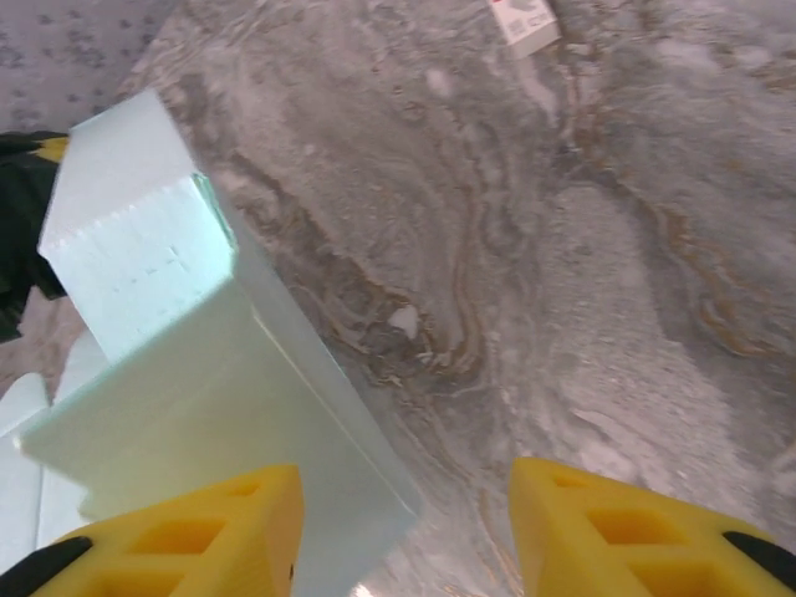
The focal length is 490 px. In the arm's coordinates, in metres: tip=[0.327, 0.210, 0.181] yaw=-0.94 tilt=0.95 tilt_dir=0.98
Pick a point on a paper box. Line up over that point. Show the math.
Paper box: at (235, 398)
Going straight down, the gripper lands at: (553, 501)
Offset right in the image ≈ -0.025 m
Offset up in the image ≈ 0.015 m
Image right, in the arm's axes = (cos(yaw), sin(yaw)) = (cos(-0.94), sin(-0.94)) = (0.590, -0.808)
Image up, in the arm's axes = (-sin(yaw), cos(yaw)) = (0.808, 0.590)
Move = offset right × image right + offset up × image up = -0.025 × (0.590, -0.808) + 0.015 × (0.808, 0.590) = (-0.003, 0.029) m
Target = tip + move = (0.327, 0.210) + (-0.003, 0.029) = (0.324, 0.239) m
Distance to move = √((-0.003)² + 0.029²) = 0.029 m
Lined up to begin with (within 0.02 m)? 0.029 ≥ 0.02, so no
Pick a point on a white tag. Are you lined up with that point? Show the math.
White tag: at (522, 19)
Going straight down, the gripper lands at: (553, 501)
Offset right in the image ≈ 0.027 m (measured in the arm's xy plane; from this camera angle, the point appears left of the landing spot)
Offset up in the image ≈ 0.289 m
Image right, in the arm's axes = (cos(yaw), sin(yaw)) = (cos(-0.94), sin(-0.94)) = (0.590, -0.808)
Image up, in the arm's axes = (-sin(yaw), cos(yaw)) = (0.808, 0.590)
Move = offset right × image right + offset up × image up = 0.027 × (0.590, -0.808) + 0.289 × (0.808, 0.590) = (0.249, 0.149) m
Target = tip + move = (0.327, 0.210) + (0.249, 0.149) = (0.576, 0.359) m
Distance to move = √(0.249² + 0.149²) = 0.290 m
Lined up (within 0.02 m)? 0.290 ≥ 0.02, so no
